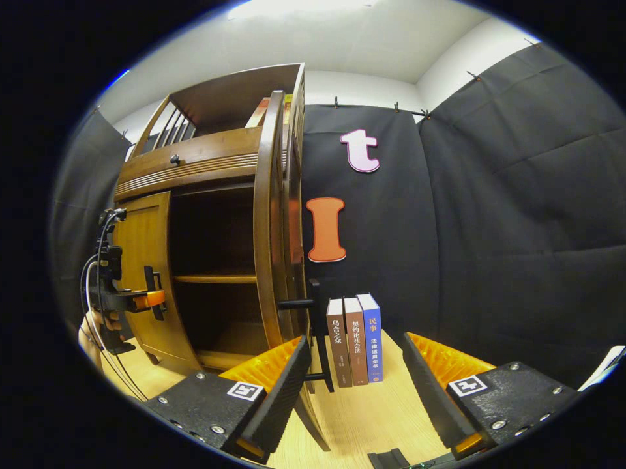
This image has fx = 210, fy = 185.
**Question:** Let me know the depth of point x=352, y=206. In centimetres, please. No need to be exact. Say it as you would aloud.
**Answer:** Ninety-eight centimetres

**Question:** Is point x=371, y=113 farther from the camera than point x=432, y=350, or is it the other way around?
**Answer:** Point x=371, y=113

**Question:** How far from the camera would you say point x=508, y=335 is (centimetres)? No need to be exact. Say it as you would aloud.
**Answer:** Forty-three centimetres

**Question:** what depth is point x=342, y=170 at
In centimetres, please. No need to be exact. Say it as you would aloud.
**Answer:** One hundred centimetres

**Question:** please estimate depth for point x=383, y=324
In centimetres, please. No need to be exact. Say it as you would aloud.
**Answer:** Ninety-one centimetres

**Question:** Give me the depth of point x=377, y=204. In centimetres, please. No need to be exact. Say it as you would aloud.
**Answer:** Ninety-seven centimetres

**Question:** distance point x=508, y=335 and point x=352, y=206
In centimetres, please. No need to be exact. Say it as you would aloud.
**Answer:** Ninety-six centimetres

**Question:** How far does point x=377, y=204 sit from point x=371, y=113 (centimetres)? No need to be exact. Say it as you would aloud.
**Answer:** Sixty-nine centimetres

